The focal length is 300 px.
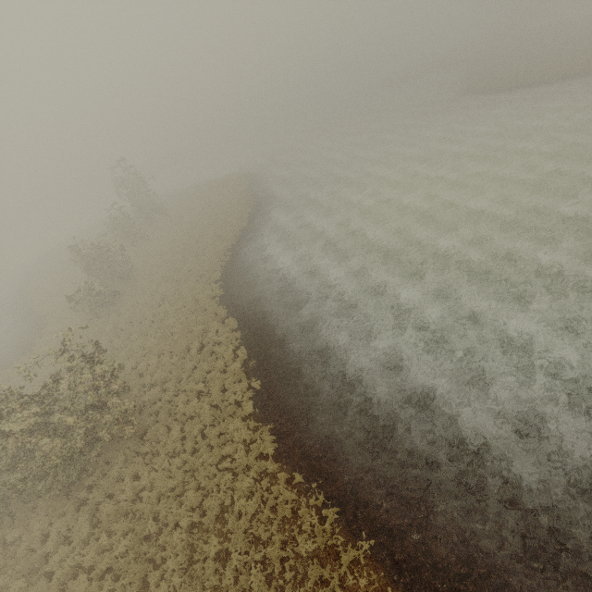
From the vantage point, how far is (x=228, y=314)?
63.9 feet

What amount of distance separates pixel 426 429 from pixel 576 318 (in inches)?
324

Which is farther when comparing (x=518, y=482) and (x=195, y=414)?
(x=195, y=414)

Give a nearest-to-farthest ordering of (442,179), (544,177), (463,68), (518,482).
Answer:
(518,482) < (544,177) < (442,179) < (463,68)

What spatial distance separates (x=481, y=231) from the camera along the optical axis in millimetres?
18734

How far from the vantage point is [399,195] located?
2569 centimetres

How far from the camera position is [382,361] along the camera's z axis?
13578 mm

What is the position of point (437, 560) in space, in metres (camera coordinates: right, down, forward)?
(3.92, 7.33, 8.22)

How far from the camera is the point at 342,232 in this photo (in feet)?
77.3

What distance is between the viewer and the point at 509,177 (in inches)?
895

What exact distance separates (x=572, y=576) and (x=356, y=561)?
17.4 feet

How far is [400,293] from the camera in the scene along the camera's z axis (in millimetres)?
16547

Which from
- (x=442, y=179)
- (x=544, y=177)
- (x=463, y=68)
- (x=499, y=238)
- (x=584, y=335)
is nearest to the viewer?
(x=584, y=335)

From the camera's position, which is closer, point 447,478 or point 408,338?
point 447,478

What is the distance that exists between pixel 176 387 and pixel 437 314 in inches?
549

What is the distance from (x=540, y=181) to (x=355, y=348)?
1905cm

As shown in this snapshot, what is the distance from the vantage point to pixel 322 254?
21.9m

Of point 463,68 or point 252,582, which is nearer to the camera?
point 252,582

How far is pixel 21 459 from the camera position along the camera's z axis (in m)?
12.2
